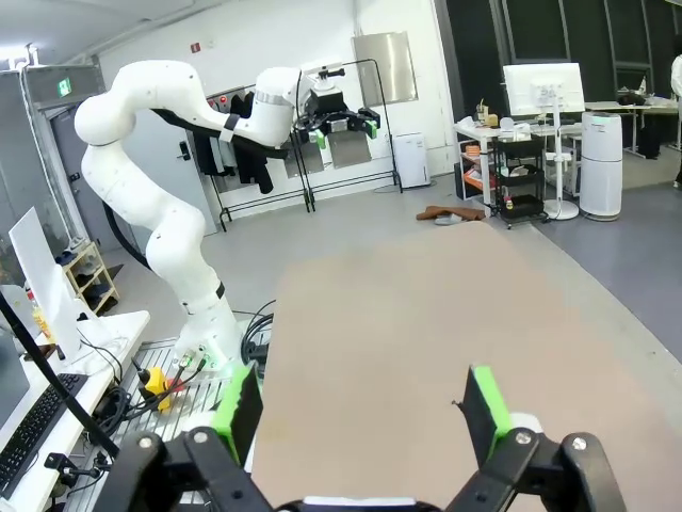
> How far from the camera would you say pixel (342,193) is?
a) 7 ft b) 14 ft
b
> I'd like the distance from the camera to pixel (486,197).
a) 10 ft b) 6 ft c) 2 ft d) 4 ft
a
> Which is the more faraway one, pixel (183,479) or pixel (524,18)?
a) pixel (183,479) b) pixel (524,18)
b
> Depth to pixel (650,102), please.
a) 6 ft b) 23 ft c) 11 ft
c
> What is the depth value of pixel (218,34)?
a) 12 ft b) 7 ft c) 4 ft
a
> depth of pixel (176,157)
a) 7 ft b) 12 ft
b
